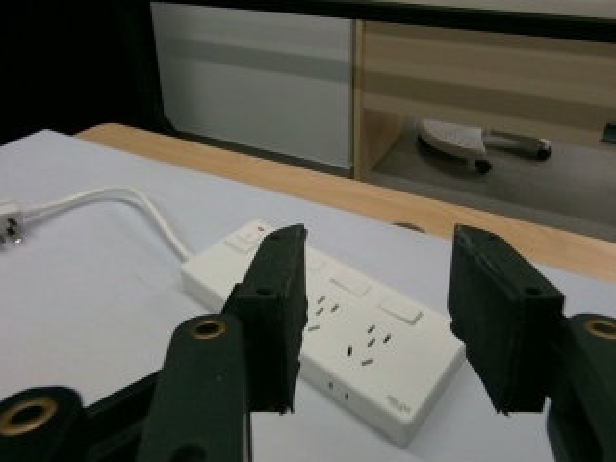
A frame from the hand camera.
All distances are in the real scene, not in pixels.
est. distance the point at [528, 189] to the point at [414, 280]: 155.7 cm
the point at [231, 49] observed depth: 161.5 cm
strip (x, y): [337, 332]
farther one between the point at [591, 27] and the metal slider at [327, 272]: no metal slider in view
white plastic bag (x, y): white plastic bag not visible
